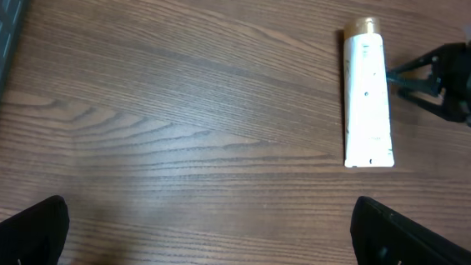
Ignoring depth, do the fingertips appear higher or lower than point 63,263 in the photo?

Higher.

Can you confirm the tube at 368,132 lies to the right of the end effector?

Yes.

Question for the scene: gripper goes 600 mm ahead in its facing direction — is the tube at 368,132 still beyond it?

No.

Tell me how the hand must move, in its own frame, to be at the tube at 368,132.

221 mm to the right, 109 mm down and 249 mm forward.

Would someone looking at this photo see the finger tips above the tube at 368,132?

No.

